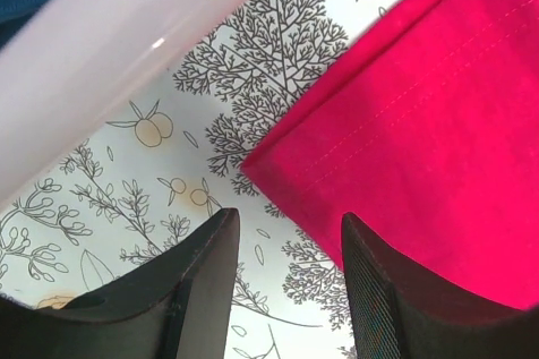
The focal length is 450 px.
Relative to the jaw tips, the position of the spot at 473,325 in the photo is lower.
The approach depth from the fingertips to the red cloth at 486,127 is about 1.0 inches.
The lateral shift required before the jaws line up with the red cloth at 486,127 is 2.7 inches right.
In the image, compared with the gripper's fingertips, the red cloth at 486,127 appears higher.
